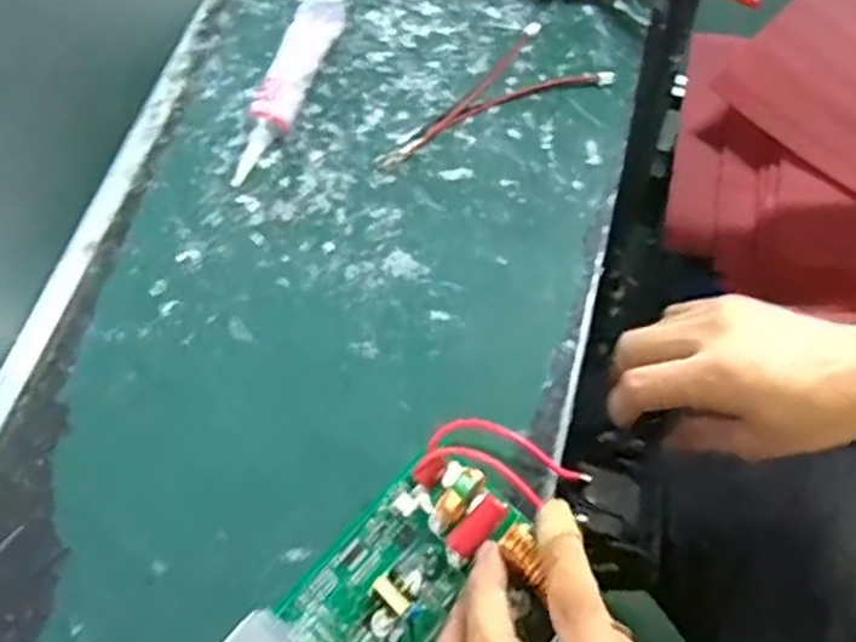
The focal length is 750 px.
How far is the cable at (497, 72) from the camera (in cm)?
44.8
